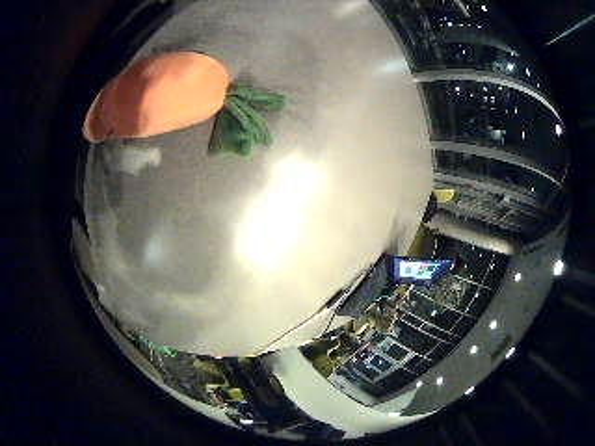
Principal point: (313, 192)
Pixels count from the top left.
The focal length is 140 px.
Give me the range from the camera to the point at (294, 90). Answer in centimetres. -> 14.0 centimetres.
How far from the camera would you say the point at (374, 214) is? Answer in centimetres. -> 31.3 centimetres.
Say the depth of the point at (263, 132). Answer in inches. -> 4.5 inches.
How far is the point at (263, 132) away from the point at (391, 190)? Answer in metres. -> 0.343 metres.
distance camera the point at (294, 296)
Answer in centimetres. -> 21.0 centimetres.
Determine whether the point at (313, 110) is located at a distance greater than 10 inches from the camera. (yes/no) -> No.
